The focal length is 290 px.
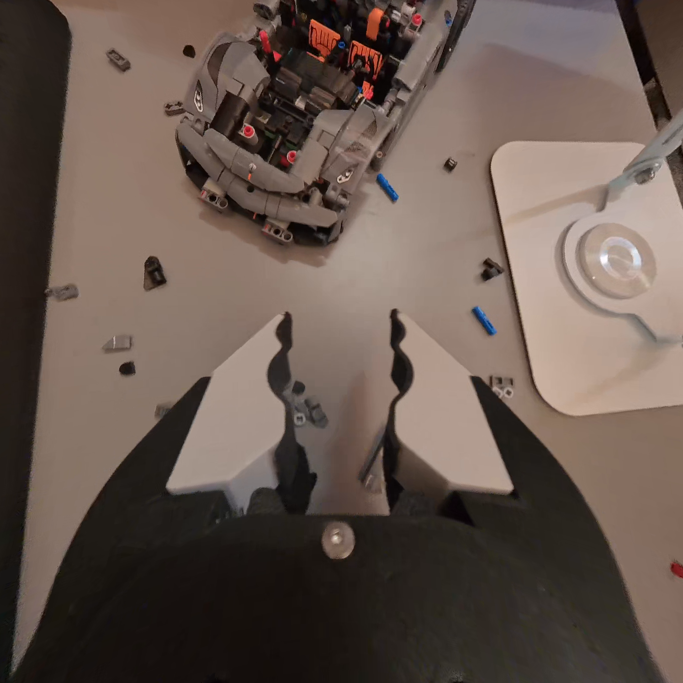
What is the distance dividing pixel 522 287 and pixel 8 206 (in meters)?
0.35

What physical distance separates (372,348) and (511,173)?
0.19 metres

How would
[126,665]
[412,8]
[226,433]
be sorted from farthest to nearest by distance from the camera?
[412,8], [226,433], [126,665]

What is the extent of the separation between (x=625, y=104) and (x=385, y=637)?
434 millimetres

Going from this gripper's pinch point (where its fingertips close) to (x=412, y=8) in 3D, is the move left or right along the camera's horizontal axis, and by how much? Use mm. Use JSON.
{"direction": "right", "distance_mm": 46}

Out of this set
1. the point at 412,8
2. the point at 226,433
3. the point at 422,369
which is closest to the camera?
the point at 226,433

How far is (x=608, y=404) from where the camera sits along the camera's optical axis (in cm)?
20.8

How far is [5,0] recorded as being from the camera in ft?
0.65

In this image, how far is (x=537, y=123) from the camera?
25.4 centimetres

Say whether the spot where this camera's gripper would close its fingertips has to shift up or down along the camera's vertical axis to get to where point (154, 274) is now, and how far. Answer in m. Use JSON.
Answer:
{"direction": "up", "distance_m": 0.030}

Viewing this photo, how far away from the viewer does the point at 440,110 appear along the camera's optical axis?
24.6cm

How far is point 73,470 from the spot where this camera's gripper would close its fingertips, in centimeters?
18.3

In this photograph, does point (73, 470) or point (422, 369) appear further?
point (73, 470)

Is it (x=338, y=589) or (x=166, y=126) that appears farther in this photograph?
(x=166, y=126)

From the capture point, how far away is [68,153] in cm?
20.4

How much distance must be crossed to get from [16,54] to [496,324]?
38.0 centimetres

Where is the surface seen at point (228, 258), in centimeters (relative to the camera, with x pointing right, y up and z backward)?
(-8.0, 5.9, -20.3)

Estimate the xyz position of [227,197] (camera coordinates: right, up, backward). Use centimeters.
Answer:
(-8.1, 10.2, -20.3)

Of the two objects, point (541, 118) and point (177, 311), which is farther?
point (541, 118)

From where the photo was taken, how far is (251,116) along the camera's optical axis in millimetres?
183

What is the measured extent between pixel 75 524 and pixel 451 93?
0.41 metres

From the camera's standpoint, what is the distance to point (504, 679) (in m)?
0.04

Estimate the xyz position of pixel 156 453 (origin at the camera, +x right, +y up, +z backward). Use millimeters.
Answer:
(-44, -26, -68)

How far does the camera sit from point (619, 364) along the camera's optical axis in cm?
21.4

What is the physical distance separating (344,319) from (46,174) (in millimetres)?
223

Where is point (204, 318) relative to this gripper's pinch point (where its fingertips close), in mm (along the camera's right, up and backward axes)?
(-93, 0, -41)

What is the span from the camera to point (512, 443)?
0.07 metres
